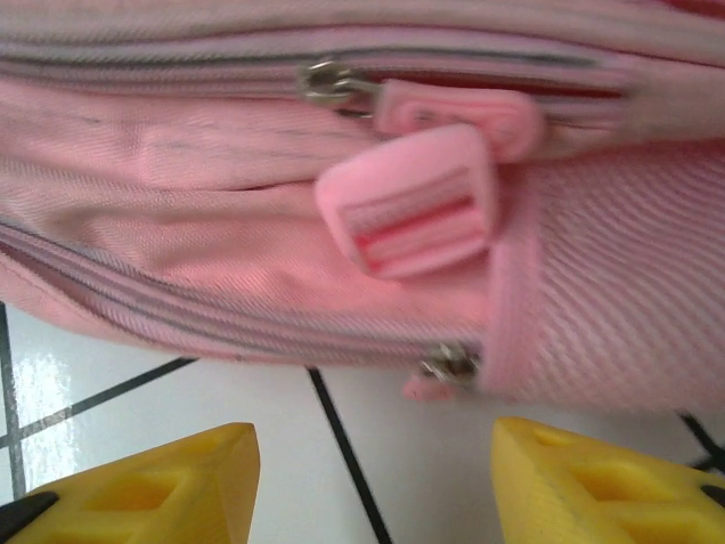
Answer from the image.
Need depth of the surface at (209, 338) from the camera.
10.5 cm.
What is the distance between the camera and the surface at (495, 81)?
8.5 cm.
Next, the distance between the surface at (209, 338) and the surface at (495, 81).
8.2 cm.
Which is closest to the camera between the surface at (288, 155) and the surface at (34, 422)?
The surface at (288, 155).
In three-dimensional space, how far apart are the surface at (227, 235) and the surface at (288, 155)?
2.6 cm.
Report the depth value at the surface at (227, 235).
10.7 cm.
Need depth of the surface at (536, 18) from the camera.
7.9 cm.
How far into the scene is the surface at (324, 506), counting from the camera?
13.3 cm.
